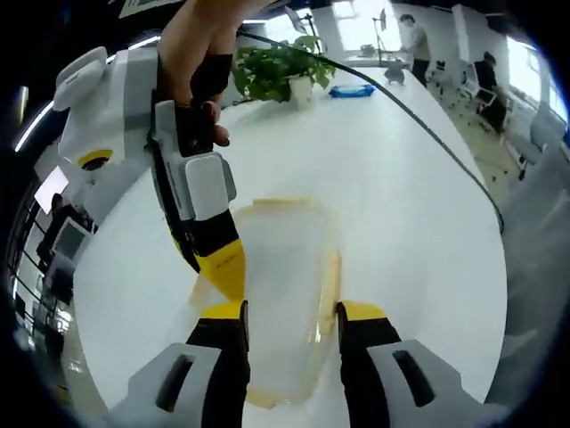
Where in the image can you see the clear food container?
(280,268)

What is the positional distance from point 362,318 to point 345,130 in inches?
16.60

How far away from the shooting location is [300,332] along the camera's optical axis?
163 mm

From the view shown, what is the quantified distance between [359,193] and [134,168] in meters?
0.984

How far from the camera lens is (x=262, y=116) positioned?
25.32 inches

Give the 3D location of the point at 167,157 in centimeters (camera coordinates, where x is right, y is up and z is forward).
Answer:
(-6.4, 3.0, 8.1)

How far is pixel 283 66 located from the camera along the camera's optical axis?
1.502ft

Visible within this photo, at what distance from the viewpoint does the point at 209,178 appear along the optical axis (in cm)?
8.7

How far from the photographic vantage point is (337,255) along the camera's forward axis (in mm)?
208

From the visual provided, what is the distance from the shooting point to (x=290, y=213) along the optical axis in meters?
0.274

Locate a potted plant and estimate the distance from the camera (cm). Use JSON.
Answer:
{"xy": [272, 71], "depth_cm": 47.2}

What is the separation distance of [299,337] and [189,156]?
182 millimetres

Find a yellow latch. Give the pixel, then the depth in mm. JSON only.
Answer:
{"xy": [331, 281], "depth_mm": 191}

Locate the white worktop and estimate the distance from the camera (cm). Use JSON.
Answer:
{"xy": [392, 196], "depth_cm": 24.4}

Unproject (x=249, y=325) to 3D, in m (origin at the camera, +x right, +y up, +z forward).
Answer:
(-0.045, -0.123, 0.179)

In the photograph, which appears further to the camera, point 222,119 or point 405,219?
point 222,119

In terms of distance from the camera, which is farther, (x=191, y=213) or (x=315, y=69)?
(x=315, y=69)

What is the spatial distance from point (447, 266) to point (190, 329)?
325 mm

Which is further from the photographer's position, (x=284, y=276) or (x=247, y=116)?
(x=247, y=116)

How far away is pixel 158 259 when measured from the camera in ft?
0.926

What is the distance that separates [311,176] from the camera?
317 millimetres
